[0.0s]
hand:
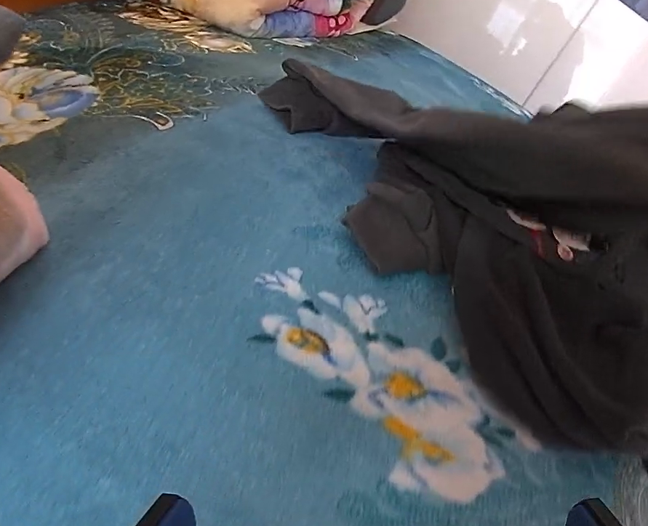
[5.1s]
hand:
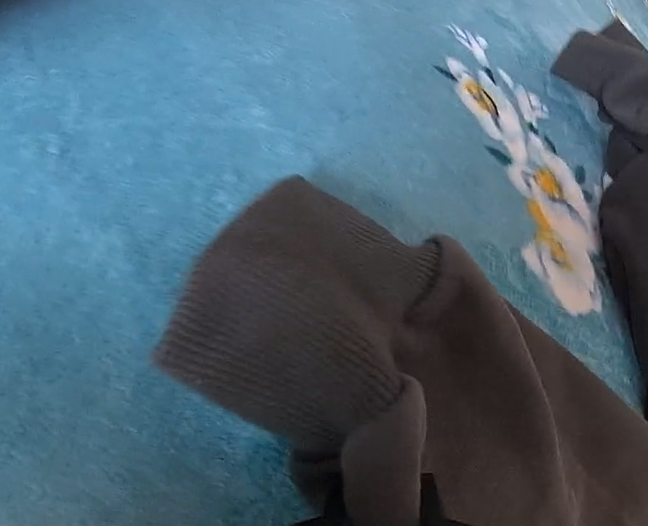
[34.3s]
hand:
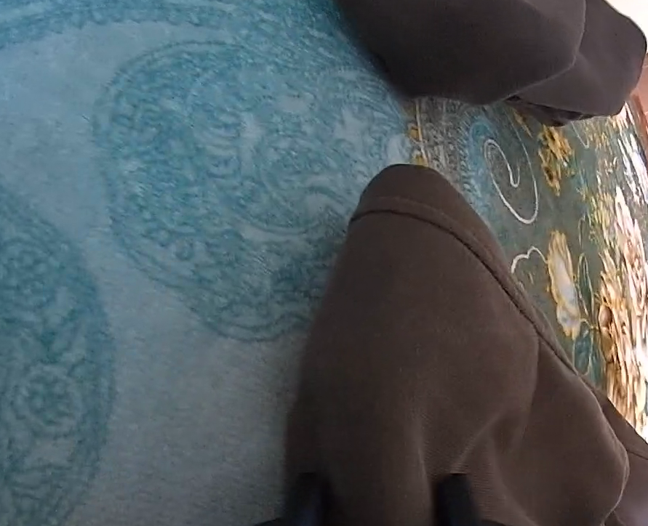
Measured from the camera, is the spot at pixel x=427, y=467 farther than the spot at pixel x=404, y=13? no
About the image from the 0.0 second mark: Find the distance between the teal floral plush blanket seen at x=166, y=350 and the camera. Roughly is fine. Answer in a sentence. It's 9 inches away.
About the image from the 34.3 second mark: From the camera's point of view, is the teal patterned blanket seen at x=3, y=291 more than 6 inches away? no
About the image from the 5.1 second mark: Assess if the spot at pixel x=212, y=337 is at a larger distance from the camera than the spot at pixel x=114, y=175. no
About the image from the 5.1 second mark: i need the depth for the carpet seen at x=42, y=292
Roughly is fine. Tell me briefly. Roughly 4 inches from the viewpoint.
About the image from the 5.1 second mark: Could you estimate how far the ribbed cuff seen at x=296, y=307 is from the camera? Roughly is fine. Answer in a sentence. It's about 4 inches away.
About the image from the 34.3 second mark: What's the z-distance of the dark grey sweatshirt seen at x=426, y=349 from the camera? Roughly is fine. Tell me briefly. Close to 5 inches.
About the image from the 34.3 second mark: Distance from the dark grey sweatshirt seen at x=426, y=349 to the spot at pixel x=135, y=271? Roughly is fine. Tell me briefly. About 3 inches apart.
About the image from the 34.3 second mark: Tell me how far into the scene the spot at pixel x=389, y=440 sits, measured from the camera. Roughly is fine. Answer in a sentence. It's 4 inches away.
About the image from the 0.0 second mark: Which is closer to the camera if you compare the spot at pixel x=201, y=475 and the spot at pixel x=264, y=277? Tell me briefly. The spot at pixel x=201, y=475, by the look of it.
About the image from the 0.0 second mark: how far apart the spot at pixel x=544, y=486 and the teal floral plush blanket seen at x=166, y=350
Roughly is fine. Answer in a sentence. It comes to 10 inches.
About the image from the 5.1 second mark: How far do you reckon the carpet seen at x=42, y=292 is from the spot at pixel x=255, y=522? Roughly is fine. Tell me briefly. 4 inches
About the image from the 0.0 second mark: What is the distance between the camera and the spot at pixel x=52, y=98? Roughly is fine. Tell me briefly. Maybe 16 inches.
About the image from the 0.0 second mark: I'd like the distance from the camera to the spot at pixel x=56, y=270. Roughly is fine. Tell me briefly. Depth: 9 inches.
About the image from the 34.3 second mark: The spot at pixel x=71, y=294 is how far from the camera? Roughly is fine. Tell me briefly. About 4 inches from the camera.
